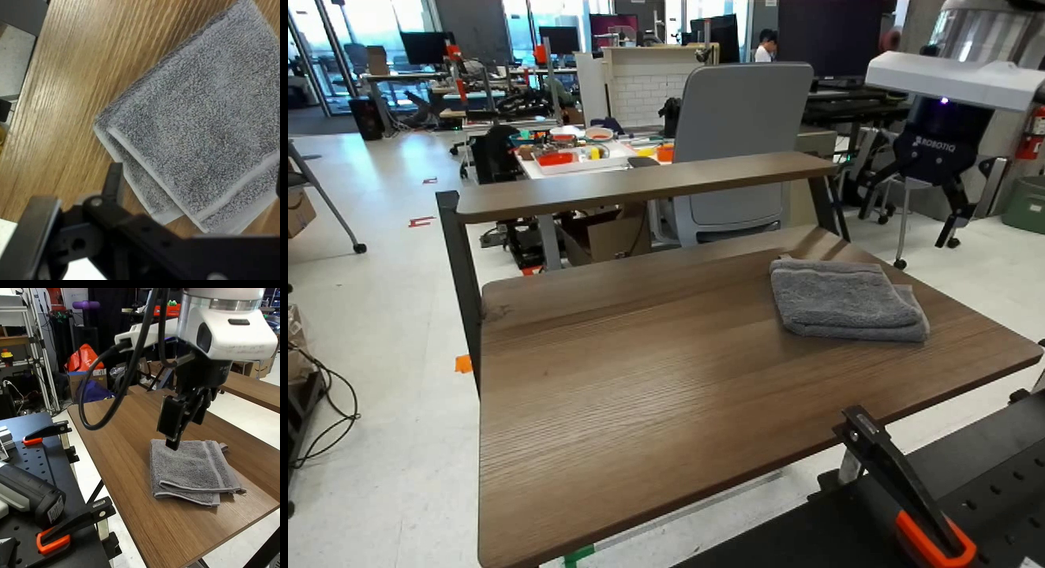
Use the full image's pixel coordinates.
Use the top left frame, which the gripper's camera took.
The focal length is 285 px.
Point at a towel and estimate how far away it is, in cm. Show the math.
Position in the image: (215, 105)
Edges: (164, 56), (270, 204)
Span in pixels = sqrt((270 - 164)**2 + (204 - 56)**2) = 182 px
Actual span ~ 16.0 cm
Depth = focal length * actual span / span in pixels = 285 * 16.0 / 182 = 25.1 cm
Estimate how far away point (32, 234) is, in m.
0.094
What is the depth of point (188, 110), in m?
0.239
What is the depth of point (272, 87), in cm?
24.5
